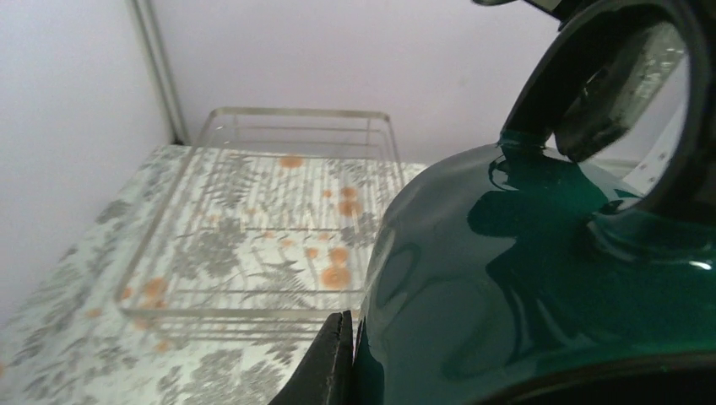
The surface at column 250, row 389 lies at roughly 394 mm from the camera.
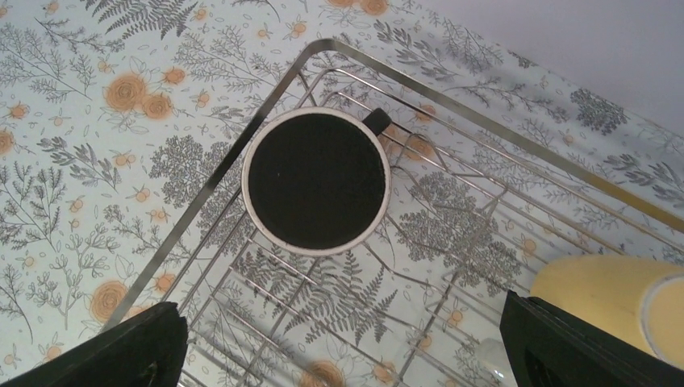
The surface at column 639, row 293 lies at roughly 196 mm from the camera.
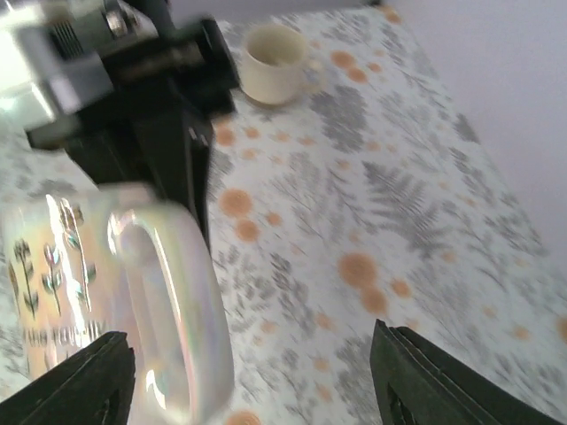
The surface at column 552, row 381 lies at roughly 446 mm from the camera.
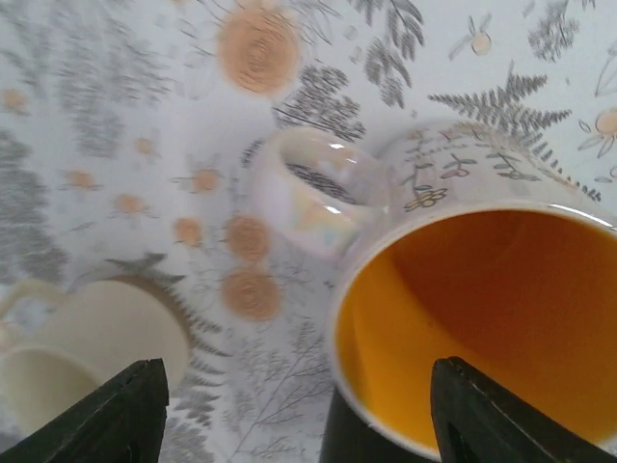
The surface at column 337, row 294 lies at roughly 115 mm from the camera.
